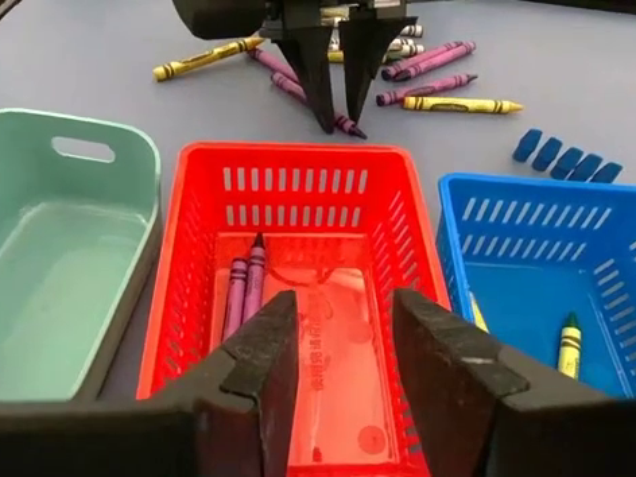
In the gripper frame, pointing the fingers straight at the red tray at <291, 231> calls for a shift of 0.017 metres to the left and 0.025 metres down.
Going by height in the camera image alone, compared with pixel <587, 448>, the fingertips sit higher.
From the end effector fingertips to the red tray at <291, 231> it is 0.142 metres.
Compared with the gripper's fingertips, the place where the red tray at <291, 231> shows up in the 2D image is higher.
